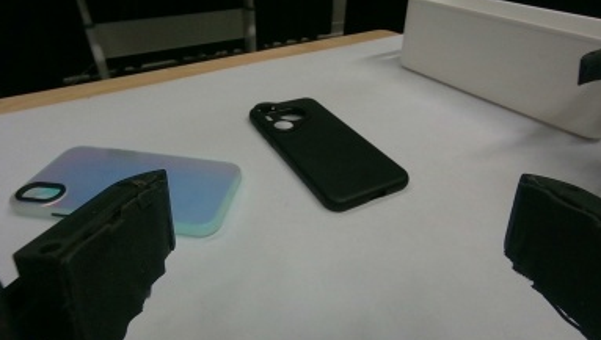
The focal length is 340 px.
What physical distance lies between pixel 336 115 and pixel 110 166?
0.219m

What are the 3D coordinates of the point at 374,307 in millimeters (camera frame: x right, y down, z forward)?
(40, 76, 185)

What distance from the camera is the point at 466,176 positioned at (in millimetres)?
286

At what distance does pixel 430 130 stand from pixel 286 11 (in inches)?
89.13

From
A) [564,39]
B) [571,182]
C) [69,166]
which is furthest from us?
[564,39]

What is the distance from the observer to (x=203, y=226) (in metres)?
0.222

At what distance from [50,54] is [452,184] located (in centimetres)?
164.3

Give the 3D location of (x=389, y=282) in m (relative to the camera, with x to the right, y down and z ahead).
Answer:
(0.052, 0.066, 0.198)

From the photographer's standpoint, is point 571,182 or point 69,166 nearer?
point 69,166

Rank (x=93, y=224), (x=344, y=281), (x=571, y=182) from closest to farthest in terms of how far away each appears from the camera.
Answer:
(x=93, y=224) → (x=344, y=281) → (x=571, y=182)

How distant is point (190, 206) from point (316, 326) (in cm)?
11.5

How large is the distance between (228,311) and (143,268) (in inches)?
4.57

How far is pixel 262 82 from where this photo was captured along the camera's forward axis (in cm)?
43.2

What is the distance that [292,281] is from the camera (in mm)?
197

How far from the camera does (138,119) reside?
34.2cm

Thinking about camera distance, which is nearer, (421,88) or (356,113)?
(356,113)

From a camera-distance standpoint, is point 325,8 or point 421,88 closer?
point 421,88

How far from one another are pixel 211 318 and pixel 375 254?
0.104m

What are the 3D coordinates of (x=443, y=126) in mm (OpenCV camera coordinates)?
(151, -46, 357)

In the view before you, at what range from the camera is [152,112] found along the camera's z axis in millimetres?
357

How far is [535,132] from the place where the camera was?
0.355 meters

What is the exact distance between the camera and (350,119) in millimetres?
359

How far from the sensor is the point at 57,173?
0.830 ft
